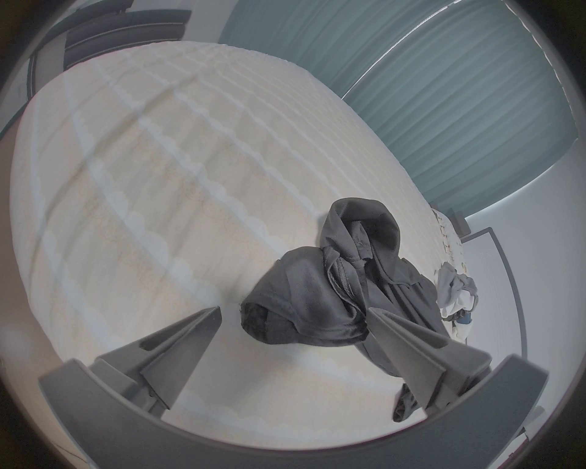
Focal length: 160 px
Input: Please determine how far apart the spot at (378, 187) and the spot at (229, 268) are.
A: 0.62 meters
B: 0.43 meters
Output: B: 0.43 meters
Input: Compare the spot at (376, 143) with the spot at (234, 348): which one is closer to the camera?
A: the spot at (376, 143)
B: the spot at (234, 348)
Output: B: the spot at (234, 348)
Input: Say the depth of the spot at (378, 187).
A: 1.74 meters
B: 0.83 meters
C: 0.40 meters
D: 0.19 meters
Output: C: 0.40 meters
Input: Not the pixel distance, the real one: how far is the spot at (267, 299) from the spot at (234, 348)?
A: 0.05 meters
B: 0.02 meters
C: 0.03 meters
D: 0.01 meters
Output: A: 0.05 meters
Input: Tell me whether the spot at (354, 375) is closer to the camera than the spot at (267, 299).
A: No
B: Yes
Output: A: No
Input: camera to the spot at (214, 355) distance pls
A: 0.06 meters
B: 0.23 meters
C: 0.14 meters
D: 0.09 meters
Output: D: 0.09 meters
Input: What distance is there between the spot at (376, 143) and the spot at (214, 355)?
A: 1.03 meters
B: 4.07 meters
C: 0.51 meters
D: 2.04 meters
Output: A: 1.03 meters
